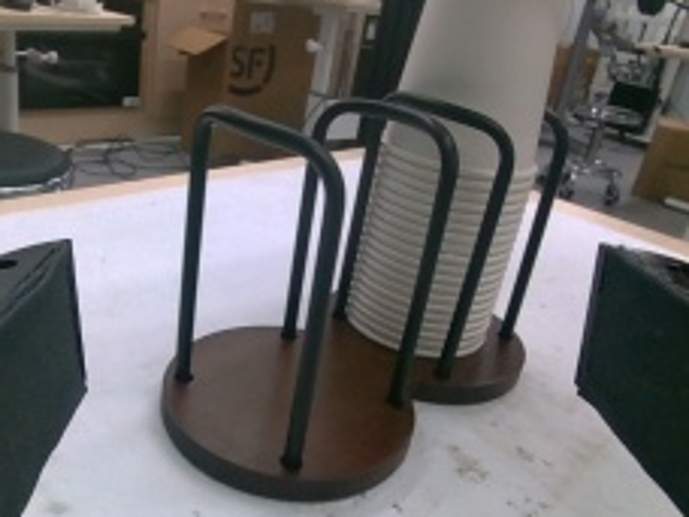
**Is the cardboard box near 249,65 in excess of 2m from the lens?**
yes

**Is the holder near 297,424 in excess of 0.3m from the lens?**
no

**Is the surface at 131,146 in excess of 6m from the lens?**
no

